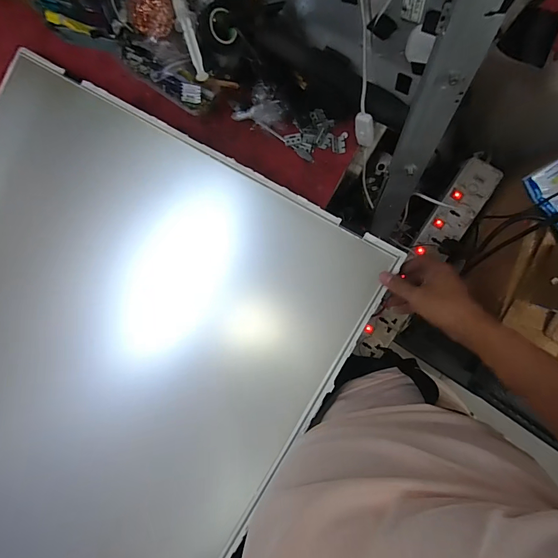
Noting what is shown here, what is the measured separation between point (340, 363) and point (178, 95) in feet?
1.458

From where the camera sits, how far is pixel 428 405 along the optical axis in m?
0.430

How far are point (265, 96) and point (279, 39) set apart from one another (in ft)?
0.265

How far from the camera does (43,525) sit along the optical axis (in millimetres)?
781

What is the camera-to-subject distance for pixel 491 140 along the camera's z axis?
0.675m

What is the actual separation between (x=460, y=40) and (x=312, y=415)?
450 mm

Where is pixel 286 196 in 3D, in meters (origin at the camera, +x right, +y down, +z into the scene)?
(0.010, -0.118, 0.498)

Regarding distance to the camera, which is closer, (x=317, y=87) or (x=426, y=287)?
(x=426, y=287)

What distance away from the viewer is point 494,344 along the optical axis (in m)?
0.361

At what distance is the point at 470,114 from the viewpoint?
2.152 ft

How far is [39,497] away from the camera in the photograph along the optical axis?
2.580ft

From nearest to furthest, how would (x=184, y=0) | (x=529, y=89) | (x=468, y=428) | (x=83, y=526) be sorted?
(x=468, y=428) < (x=184, y=0) < (x=529, y=89) < (x=83, y=526)

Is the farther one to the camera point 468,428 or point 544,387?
point 468,428

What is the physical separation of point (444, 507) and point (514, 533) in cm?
4.9

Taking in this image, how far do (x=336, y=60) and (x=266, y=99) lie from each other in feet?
0.365

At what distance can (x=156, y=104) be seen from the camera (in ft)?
1.820

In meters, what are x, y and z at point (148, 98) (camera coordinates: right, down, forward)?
(-0.209, -0.291, 0.551)

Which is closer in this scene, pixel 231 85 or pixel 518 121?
pixel 231 85

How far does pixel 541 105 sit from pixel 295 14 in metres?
0.413

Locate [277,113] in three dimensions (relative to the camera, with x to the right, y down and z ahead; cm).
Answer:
(-0.2, -23.9, 49.9)

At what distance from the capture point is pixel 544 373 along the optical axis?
330mm

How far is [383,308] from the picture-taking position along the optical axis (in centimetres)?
62.9

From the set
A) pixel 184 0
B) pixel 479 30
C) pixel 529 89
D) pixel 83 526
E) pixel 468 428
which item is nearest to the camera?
pixel 479 30
